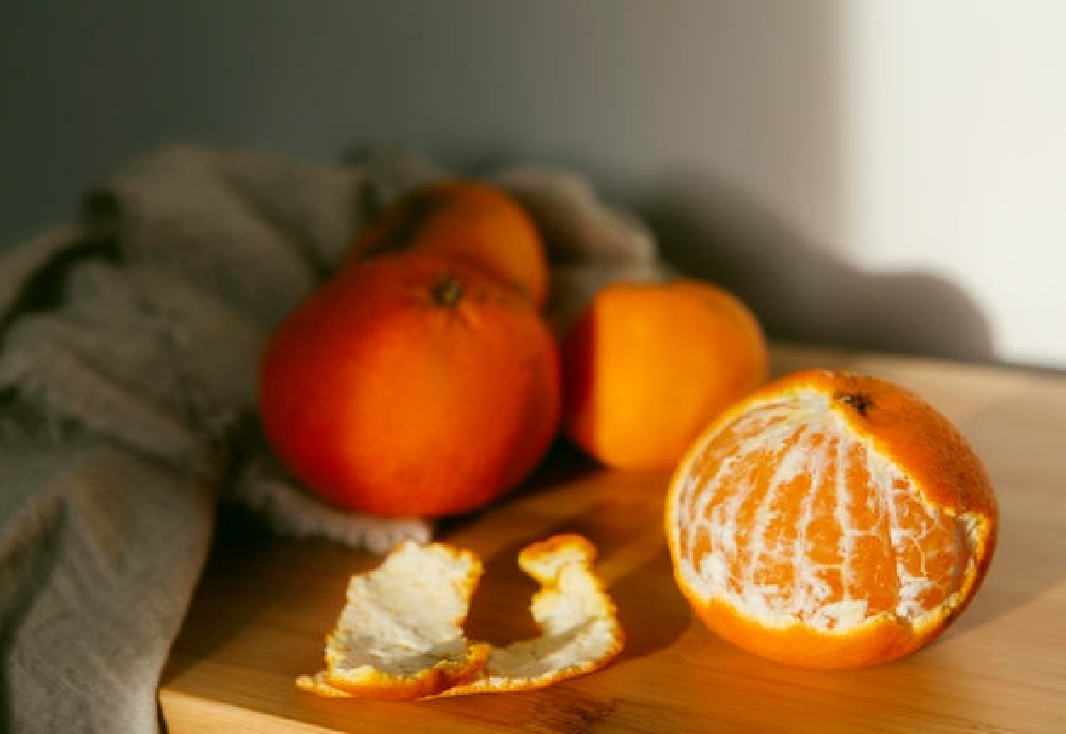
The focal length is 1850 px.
Q1. Depth order question: does the spot at pixel x=601, y=159 come after the orange peel piece @ x=433, y=615 going away from the camera? (Y/N)
A1. Y

Q2. Which of these is closer to the viewer: the spot at pixel x=760, y=584 or the spot at pixel x=295, y=407?
A2. the spot at pixel x=760, y=584

Q3. The spot at pixel x=487, y=113 nearer to the lens than the small orange @ x=830, y=523? (Y/N)
A3. N

Q4. Estimate the distance from the camera to the red-orange fruit @ x=412, y=387. (Unit: cm)
A4. 43.8 cm

Q5. Give an estimate of the distance between the orange peel piece @ x=433, y=615 and the red-orange fruit @ x=412, y=387. (Unit: cm)
A5. 5.5 cm

